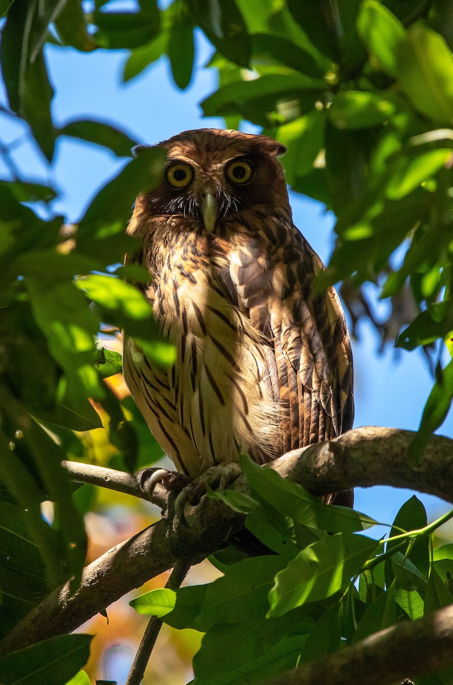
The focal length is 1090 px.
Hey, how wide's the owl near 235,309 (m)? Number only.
0.26
